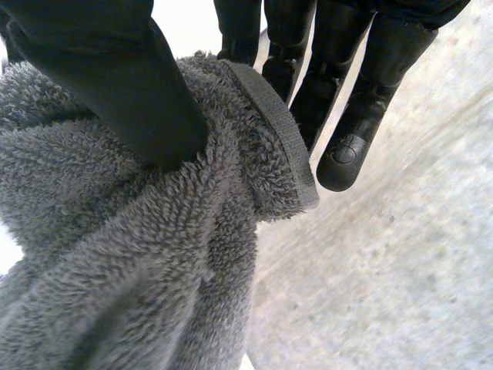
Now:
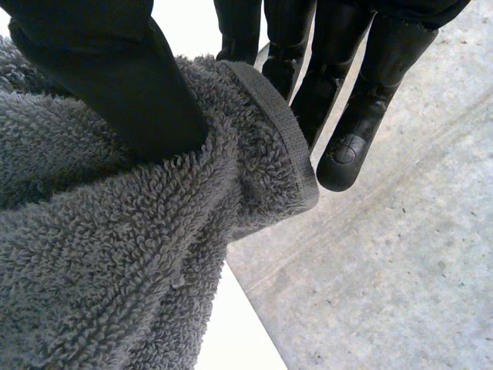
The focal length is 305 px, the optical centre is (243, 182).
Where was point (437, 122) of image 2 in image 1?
[428, 125]
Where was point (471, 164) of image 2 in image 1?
[462, 170]
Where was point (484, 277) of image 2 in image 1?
[477, 292]
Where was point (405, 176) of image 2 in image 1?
[393, 182]
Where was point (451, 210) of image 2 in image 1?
[441, 219]
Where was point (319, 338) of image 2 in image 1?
[299, 358]
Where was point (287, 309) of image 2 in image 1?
[266, 325]
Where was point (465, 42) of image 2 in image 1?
[456, 43]
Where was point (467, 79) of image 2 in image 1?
[458, 80]
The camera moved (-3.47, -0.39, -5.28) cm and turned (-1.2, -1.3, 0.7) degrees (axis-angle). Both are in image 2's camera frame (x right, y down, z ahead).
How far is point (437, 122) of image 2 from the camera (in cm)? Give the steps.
In image 1: (428, 125)
Lens distortion: small
With the camera's turn undone = (428, 125) rotated by (1.2, 1.3, -0.7) degrees = (438, 115)
Disparity in y = 115 - 122 = -7 px, too small to triangulate
Depth by eye: about 68.1 cm
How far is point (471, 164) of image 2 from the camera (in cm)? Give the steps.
In image 1: (462, 170)
Lens distortion: small
With the camera's turn undone = (462, 170) rotated by (1.2, 1.3, -0.7) degrees = (473, 161)
Disparity in y = 161 - 164 = -3 px, too small to triangulate
Depth by eye: about 63.0 cm
